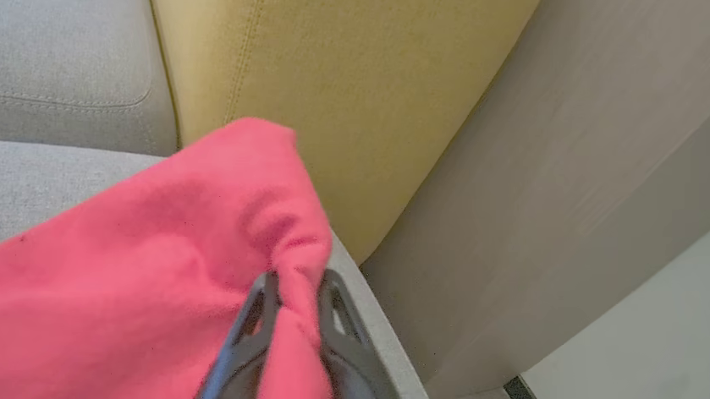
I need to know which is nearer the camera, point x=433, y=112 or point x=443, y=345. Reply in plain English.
The closer one is point x=433, y=112.
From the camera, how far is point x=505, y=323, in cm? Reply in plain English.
52.3 centimetres from the camera.
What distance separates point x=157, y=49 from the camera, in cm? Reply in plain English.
I'd estimate 53.2 centimetres.
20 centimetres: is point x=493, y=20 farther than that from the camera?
yes
